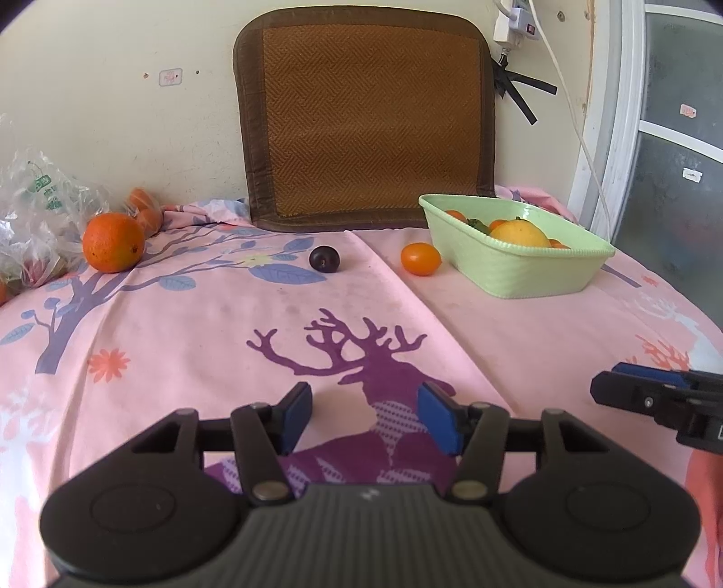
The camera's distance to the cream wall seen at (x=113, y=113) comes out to 30 centimetres.
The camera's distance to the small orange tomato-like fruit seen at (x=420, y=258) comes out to 29 centimetres.
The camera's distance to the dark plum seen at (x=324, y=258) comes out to 28 centimetres.
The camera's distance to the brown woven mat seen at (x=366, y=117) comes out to 42 centimetres.
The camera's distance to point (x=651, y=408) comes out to 12 centimetres.
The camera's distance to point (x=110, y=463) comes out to 5 centimetres.
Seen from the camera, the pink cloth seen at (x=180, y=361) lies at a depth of 18 centimetres.
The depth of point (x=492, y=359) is 20 centimetres.
